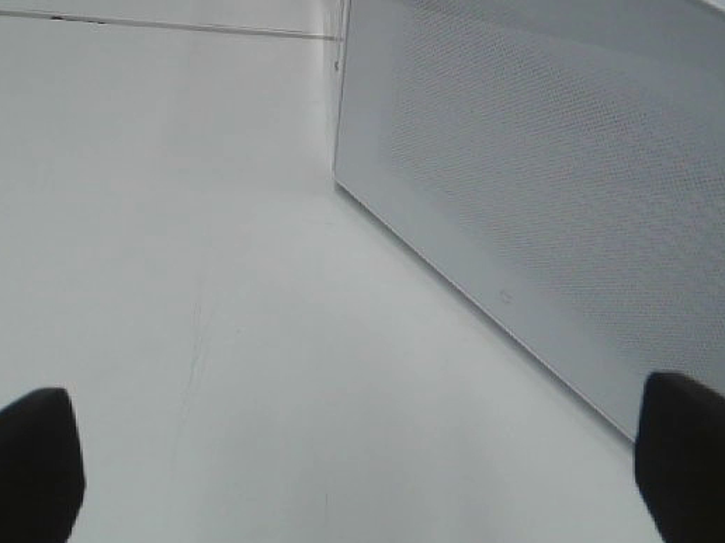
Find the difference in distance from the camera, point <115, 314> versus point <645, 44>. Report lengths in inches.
Depth-wise, point <115, 314> exceeds point <645, 44> by 6.0 inches.
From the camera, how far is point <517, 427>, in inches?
From where the picture was taken, point <517, 427> is about 16.4 inches away.
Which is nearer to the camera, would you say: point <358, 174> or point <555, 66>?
Looking at point <358, 174> and point <555, 66>, what sits nearer the lens is point <555, 66>.
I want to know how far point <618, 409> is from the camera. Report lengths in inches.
The camera depth at point <618, 409> is 16.1 inches.
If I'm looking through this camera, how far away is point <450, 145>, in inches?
Measured from the camera, point <450, 145> is 16.5 inches away.
